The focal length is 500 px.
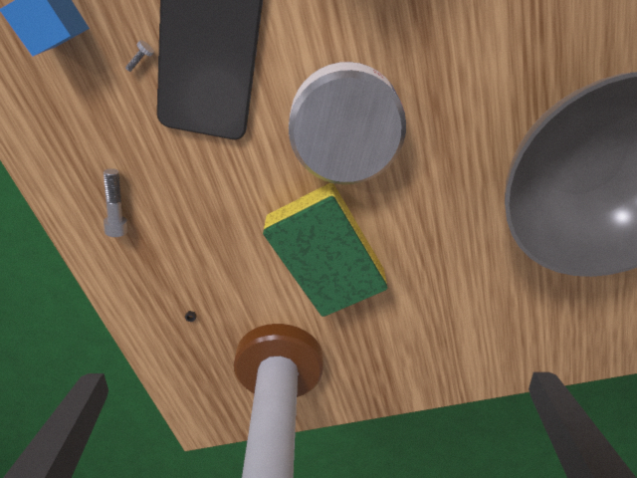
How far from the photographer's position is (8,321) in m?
1.64

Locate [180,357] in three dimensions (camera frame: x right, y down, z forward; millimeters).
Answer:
(-143, 123, 518)

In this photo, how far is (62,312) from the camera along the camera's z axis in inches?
63.64

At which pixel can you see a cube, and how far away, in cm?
(44, 23), 32.3 cm

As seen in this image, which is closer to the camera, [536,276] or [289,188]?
[289,188]

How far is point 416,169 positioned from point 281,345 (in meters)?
0.21

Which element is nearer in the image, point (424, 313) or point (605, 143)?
point (605, 143)

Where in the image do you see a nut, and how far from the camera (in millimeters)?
[189, 318], 488 millimeters

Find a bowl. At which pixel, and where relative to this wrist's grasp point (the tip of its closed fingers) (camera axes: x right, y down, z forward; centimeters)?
(579, 182), offset (21.5, -8.2, 28.3)

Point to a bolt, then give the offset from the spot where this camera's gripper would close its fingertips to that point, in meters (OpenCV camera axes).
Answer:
(139,55), offset (-0.128, -0.167, 0.230)

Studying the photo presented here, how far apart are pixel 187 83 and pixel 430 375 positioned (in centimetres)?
37.5

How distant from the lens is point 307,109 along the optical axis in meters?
0.35

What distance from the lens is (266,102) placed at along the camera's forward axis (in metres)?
0.38

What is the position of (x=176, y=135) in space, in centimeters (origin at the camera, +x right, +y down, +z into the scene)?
(-11.2, -8.2, 39.5)

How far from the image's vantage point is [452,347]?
0.51 meters

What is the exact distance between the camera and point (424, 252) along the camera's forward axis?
450 millimetres

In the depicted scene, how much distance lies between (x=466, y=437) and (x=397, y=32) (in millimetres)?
1890

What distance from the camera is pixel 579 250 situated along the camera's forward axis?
1.336 ft

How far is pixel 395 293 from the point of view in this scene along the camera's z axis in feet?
1.55

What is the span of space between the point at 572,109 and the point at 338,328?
0.28 m

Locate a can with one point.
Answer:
(346, 123)

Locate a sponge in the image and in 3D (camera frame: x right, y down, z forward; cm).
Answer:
(325,250), at (0.6, 0.9, 41.3)

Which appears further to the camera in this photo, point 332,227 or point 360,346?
point 360,346
